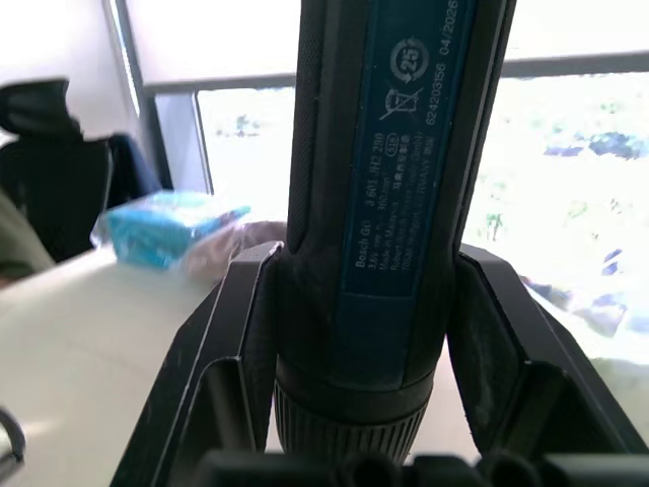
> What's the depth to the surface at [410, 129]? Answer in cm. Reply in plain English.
About 6.2 cm from the camera.
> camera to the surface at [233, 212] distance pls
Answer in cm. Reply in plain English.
Roughly 69.6 cm from the viewpoint.
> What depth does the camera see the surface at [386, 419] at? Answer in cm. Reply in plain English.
It's roughly 8.2 cm from the lens.
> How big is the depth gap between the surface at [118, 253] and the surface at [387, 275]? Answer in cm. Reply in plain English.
66.3 cm farther.
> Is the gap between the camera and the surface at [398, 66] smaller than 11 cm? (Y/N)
Y
